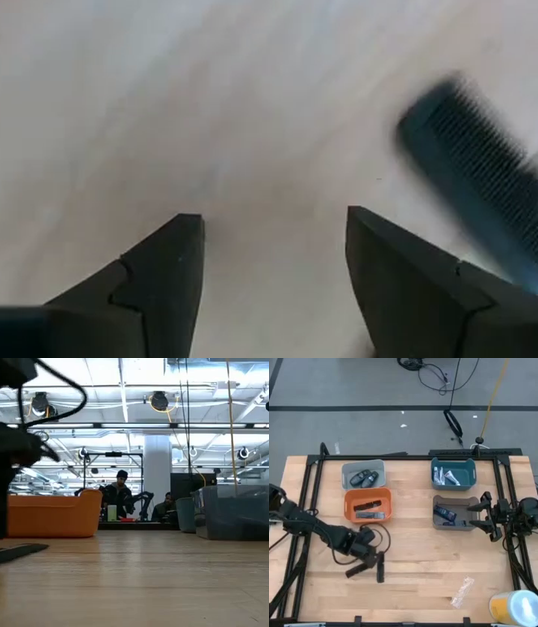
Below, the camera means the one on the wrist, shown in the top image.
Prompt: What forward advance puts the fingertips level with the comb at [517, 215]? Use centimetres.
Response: About 2.0cm.

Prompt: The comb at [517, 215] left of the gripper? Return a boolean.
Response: False

